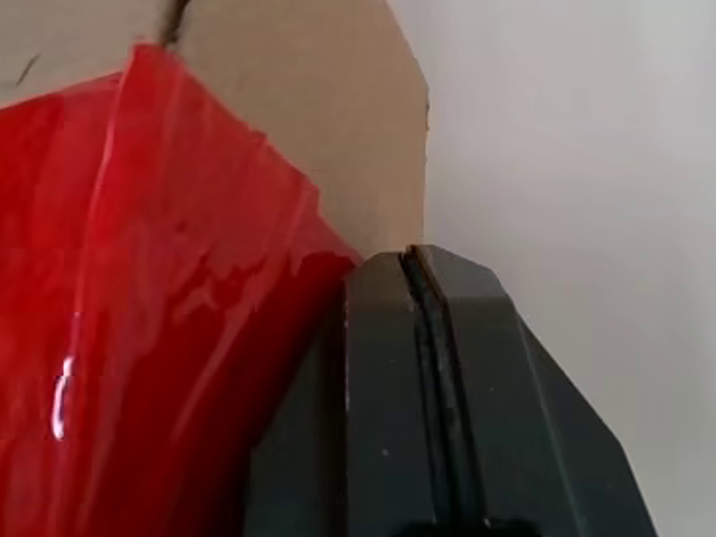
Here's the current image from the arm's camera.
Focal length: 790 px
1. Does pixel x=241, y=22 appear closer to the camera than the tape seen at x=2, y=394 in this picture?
No
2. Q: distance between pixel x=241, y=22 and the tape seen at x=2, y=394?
47 mm
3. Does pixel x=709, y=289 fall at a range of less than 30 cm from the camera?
Yes
